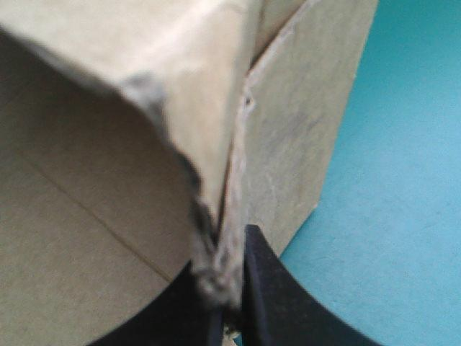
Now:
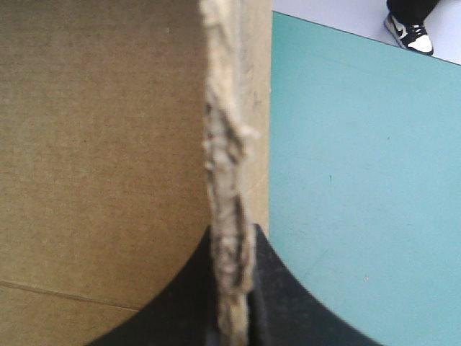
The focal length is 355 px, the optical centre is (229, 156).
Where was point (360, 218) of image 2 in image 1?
out of view
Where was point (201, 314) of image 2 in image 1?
on the gripper
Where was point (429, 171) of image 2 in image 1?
out of view
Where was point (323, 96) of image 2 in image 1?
out of view
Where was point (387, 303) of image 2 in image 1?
out of view
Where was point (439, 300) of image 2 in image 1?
out of view
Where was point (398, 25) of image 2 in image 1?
out of view
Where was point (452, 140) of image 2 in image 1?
out of view
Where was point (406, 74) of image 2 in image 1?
out of view
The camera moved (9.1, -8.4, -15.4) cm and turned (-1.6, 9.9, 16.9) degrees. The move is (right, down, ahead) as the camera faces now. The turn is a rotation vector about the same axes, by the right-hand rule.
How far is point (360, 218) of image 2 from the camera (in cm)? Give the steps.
In image 1: out of view, so can't triangulate
Depth ≈ 41.2 cm
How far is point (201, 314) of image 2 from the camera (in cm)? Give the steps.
In image 1: it moves with the camera, so can't triangulate
Depth ≈ 6.9 cm
